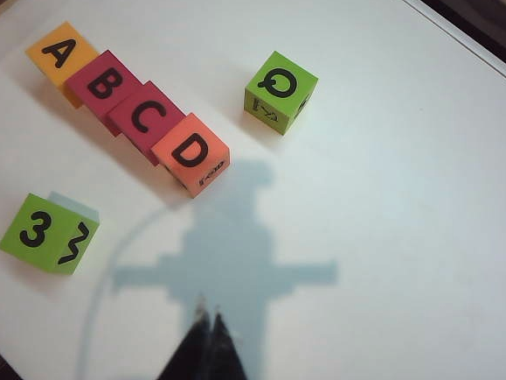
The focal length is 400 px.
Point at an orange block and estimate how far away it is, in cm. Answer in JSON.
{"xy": [195, 156], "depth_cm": 35.5}
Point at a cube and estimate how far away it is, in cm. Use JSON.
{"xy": [280, 88], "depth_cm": 37.6}
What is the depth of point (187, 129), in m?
0.361
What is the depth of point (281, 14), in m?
0.456
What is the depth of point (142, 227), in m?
0.386
